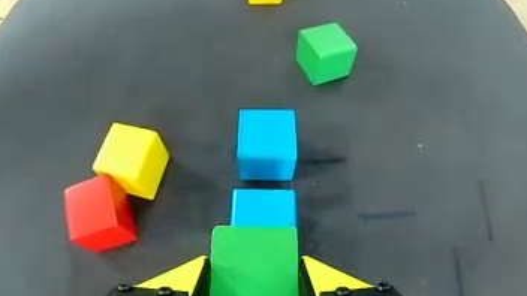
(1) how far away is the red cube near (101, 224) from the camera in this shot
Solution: 0.140 meters.
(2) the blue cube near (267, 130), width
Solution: 0.029 meters.
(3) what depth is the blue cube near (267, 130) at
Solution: 0.168 meters.
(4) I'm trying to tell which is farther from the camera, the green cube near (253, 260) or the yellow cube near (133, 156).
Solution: The yellow cube.
